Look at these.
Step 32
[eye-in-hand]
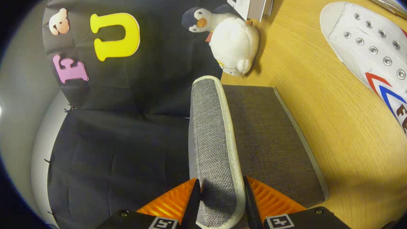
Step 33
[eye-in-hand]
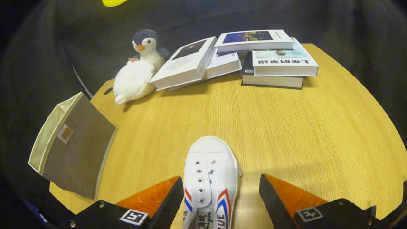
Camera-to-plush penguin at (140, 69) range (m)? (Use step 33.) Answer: Roughly 0.469 m.
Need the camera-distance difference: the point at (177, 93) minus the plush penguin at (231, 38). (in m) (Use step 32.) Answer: Around 0.654 m deeper.
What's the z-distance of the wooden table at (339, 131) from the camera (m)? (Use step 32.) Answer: About 0.155 m.
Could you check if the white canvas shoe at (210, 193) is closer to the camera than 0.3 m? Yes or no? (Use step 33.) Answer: Yes
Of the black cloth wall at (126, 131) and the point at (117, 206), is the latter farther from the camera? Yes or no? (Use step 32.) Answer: No
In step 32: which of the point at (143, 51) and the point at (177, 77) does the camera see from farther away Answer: the point at (177, 77)
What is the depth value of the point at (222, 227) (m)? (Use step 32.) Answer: About 0.101 m from the camera.
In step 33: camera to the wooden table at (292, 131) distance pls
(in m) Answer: That's 0.266 m.
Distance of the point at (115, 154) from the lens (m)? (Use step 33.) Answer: Depth: 0.371 m.
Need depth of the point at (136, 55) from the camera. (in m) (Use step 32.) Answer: 0.746 m, roughly.
